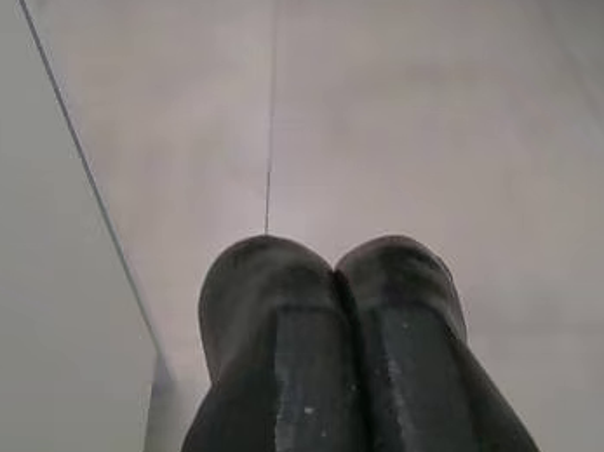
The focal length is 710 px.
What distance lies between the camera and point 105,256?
2.218 feet

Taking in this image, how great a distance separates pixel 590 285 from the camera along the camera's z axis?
37.52 inches

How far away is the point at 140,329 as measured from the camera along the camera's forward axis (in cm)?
77.4

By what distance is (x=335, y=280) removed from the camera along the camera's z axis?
0.295 feet

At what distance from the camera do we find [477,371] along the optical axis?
0.234ft

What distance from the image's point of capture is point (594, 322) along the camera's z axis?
0.92m

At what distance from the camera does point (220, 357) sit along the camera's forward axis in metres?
0.08

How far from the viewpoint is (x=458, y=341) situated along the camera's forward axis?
0.07m
